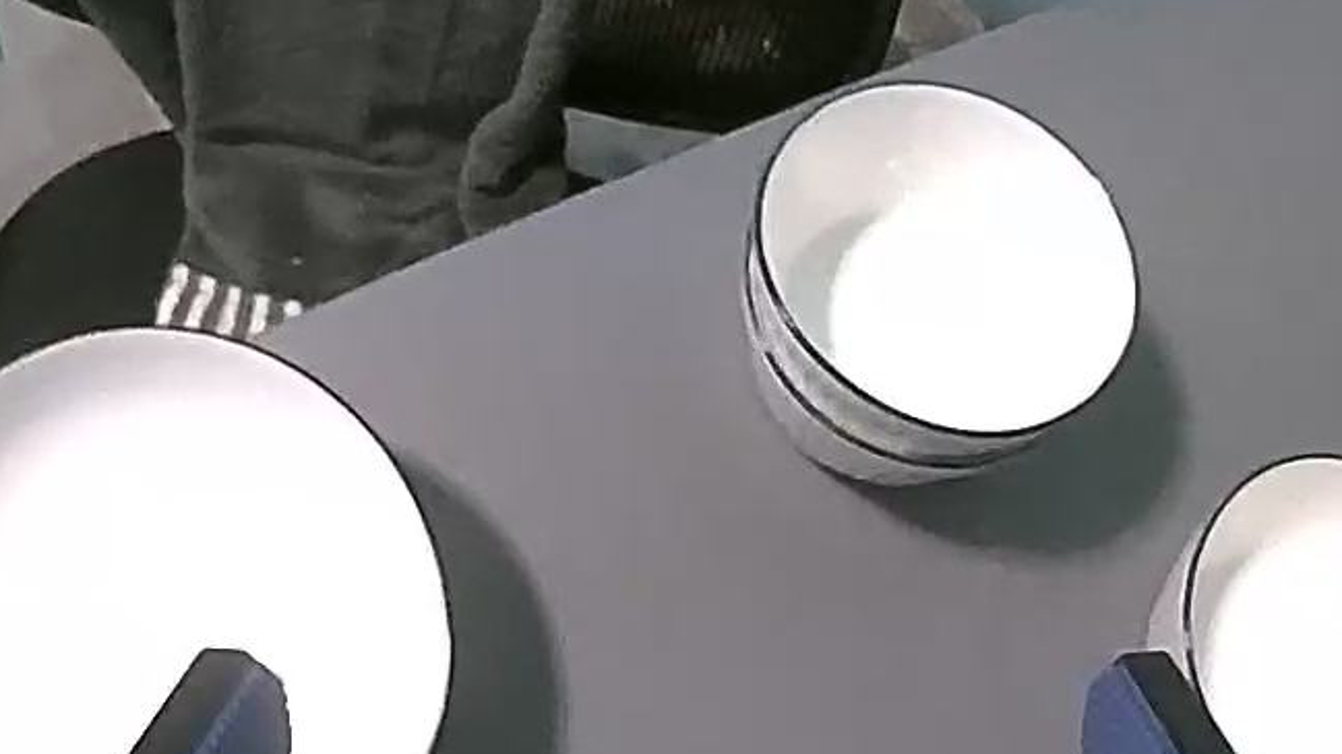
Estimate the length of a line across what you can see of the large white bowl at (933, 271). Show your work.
Physical span ≈ 11.4 cm
Edges: (941, 85), (941, 478)
Apparent span = 478 - 85 = 393 px
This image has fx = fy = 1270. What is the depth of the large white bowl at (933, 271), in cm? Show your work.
Depth = focal length * physical span / apparent span = 1270 * 11.4 / 393 = 36.8 cm
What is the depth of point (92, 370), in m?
0.325
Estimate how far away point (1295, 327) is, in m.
0.426
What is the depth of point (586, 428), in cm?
38.1
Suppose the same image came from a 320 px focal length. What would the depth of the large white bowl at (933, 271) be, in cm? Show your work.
Depth = focal length * physical span / apparent span = 320 * 11.4 / 393 = 9.3 cm
